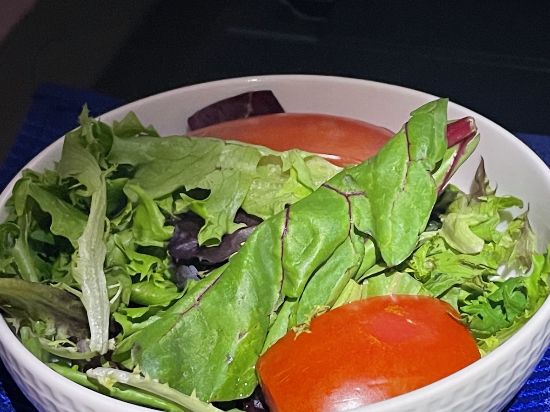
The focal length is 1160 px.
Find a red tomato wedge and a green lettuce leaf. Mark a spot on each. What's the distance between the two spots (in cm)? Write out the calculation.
Red tomato wedge: at (365, 355), depth ≈ 26.6 cm
Green lettuce leaf: at (289, 264), depth ≈ 28.1 cm
Difference in the image plane ≈ 2.7 cm
Depth difference = 28.1 − 26.6 = 1.5 cm
Straight-line distance = √(difference in the image plane² + depth difference²) = √(2.7² + 1.5²) = 3.1 cm
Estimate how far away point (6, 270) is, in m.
0.286
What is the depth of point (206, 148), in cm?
31.1
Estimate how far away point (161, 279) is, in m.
0.296
